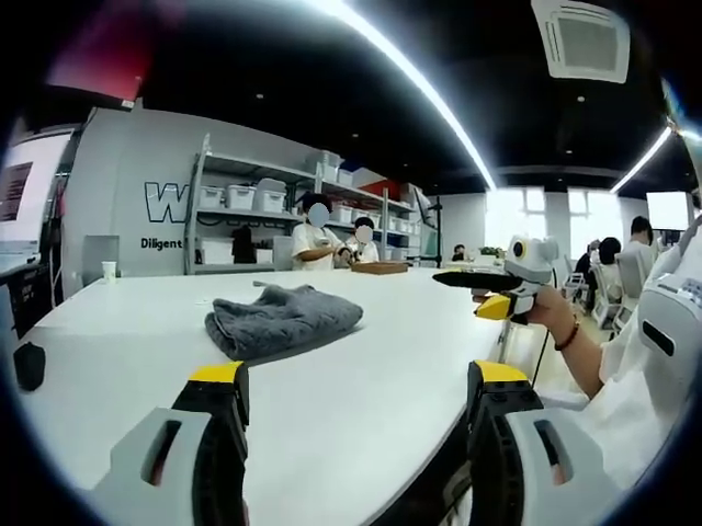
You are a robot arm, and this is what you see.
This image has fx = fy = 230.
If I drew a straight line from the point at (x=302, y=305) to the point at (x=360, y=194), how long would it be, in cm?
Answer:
342.4cm
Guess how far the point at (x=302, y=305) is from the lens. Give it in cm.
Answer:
37.9cm
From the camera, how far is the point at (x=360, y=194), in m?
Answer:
3.598m
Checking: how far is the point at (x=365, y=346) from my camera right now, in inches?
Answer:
13.3in
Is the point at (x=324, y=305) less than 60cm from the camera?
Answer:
yep
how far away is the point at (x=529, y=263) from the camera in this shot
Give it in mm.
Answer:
267mm
